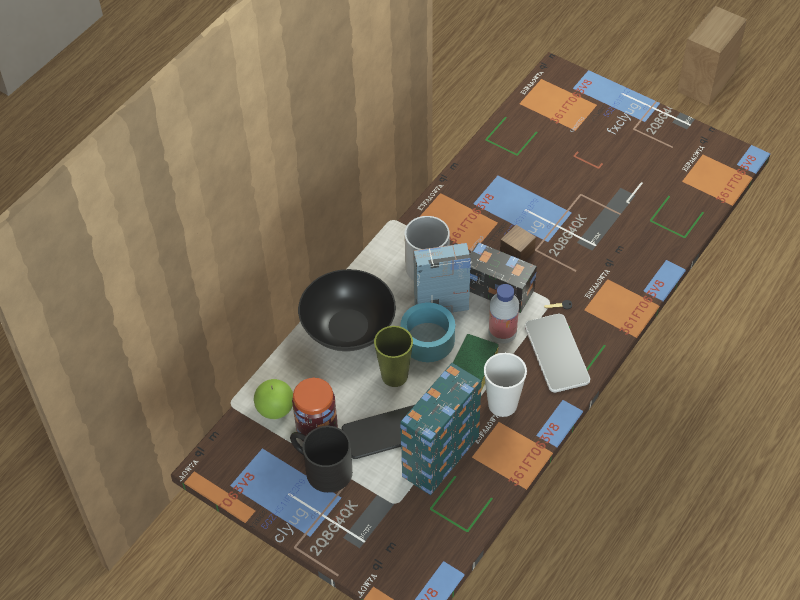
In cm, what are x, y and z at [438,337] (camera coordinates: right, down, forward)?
(7.0, 6.8, 262.0)

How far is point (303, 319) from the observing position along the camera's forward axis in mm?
2594

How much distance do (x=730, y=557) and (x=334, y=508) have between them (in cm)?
112.2

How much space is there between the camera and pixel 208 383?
3.127m

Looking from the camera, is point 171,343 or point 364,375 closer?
point 364,375

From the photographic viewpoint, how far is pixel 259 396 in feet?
8.149

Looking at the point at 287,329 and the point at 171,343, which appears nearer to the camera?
the point at 171,343

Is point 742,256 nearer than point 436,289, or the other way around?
point 436,289

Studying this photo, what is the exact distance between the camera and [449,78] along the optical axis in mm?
4018

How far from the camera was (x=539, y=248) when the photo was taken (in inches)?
107.82

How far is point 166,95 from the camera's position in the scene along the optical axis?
2471mm

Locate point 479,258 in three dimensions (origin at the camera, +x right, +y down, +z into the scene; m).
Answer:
(0.146, -0.076, 2.632)

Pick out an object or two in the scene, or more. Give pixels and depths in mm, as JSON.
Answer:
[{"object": "phone", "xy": [375, 433], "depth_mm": 2493}]

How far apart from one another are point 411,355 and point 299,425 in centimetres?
26.3

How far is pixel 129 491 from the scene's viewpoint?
3049mm

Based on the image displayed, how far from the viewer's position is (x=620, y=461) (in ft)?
10.778

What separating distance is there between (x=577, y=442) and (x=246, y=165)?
1051 millimetres

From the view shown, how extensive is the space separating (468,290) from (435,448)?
388 mm
